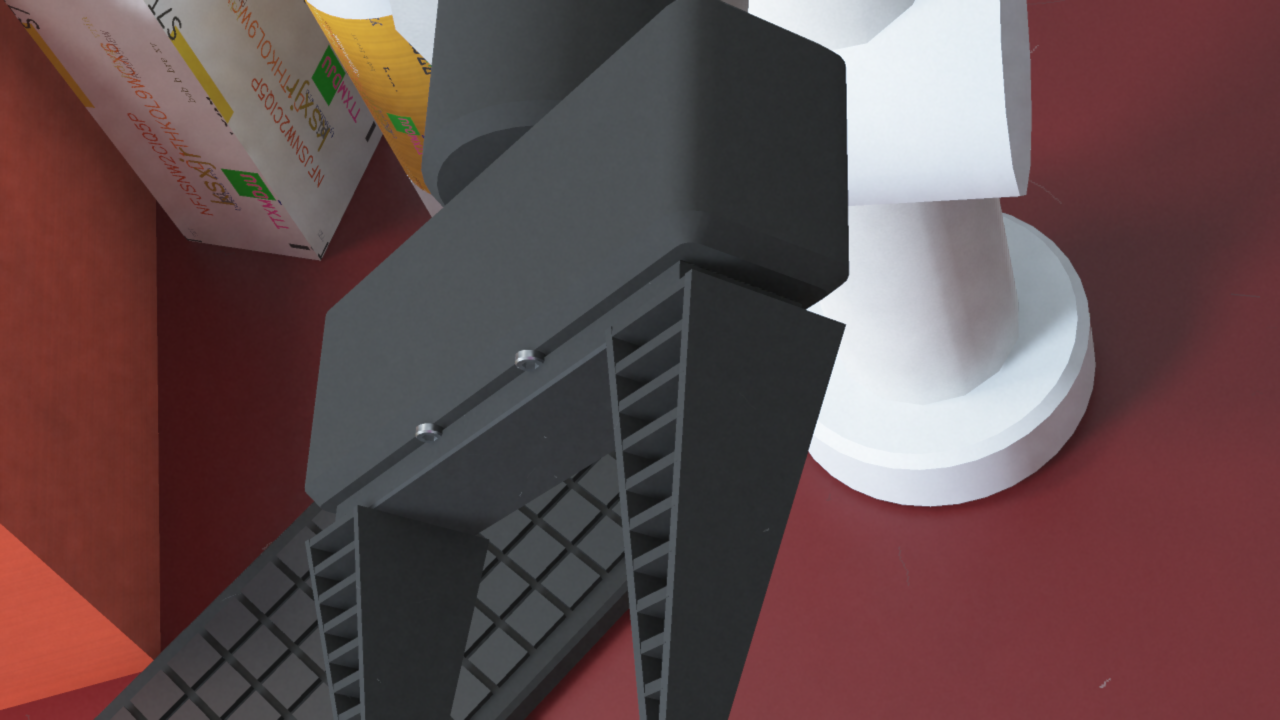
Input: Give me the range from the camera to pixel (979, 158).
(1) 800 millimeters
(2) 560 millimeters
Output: (2)
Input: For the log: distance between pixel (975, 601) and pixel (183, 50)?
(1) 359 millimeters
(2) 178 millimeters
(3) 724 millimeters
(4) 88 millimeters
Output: (1)
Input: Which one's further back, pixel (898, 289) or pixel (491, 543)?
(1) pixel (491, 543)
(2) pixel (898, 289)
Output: (1)
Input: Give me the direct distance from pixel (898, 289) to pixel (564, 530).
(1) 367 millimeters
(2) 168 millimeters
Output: (2)
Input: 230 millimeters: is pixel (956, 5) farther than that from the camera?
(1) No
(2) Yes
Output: (2)
